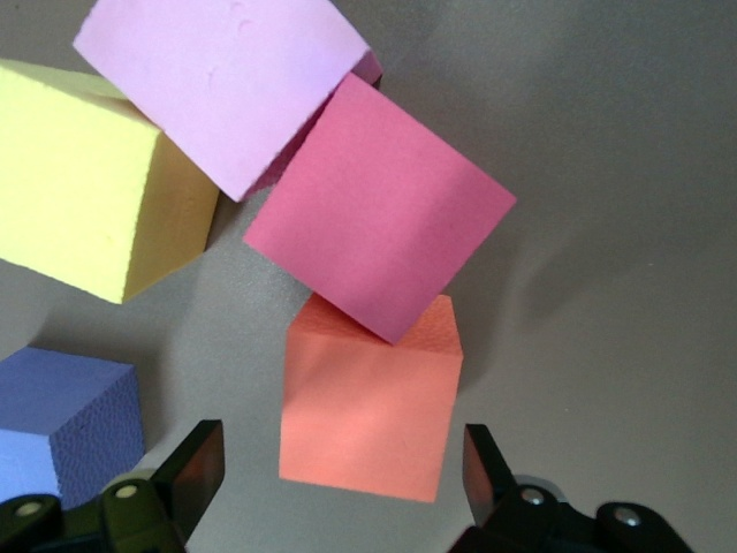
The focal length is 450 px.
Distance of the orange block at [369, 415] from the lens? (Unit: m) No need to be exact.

0.16 meters

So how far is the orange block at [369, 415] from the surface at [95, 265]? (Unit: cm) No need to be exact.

10 centimeters

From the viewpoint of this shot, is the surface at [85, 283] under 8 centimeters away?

no

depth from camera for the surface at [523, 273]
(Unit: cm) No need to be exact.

19 centimeters

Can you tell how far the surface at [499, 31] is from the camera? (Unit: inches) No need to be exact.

7 inches

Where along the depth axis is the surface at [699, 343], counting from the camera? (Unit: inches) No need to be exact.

8 inches

